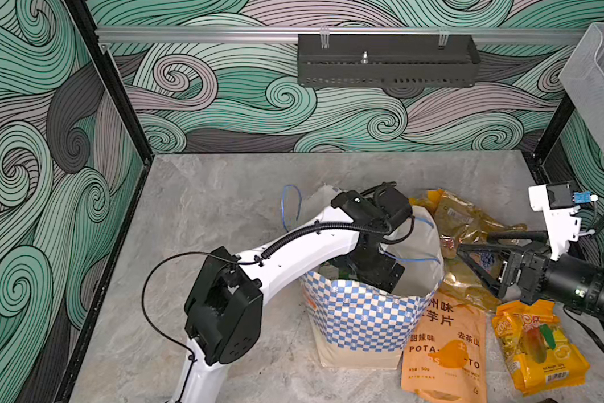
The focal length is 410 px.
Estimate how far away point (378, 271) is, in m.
0.760
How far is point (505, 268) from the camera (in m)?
0.492
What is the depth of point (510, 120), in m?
1.222
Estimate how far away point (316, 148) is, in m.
1.275
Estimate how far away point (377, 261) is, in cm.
75.0
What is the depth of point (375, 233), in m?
0.630
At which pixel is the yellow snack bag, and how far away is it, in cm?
(531, 336), 84.8 cm
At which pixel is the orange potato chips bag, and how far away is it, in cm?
(448, 330), 86.6 cm
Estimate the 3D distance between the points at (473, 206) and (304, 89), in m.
0.537
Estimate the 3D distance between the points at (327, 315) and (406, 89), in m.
0.676
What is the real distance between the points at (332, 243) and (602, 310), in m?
0.325
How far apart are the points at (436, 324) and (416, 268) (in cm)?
13.7
